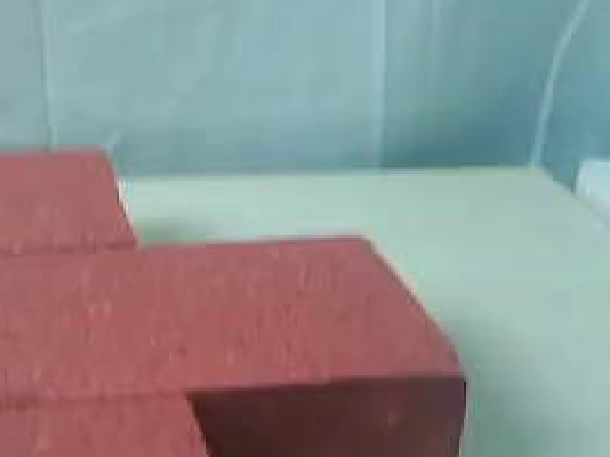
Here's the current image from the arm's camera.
Give me the depth of the spot at (483, 115). A rough figure will do. Don't use digits. -> seventy-seven centimetres
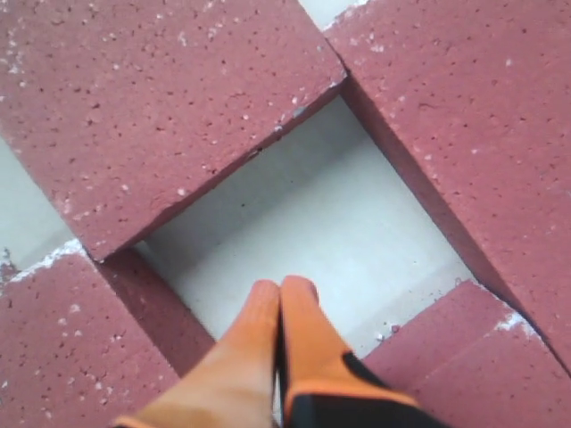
Give me the depth of the spot at (129, 28). A rough figure will do. Don't use digits. -> sixteen centimetres
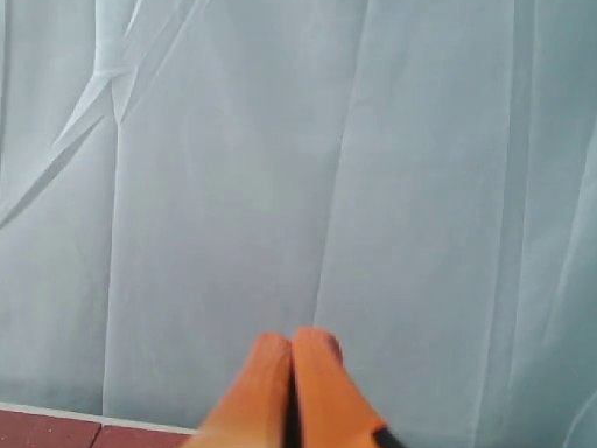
Give me the depth of the spot at (105, 184). A rough figure will do. Don't use digits. -> sixty-six centimetres
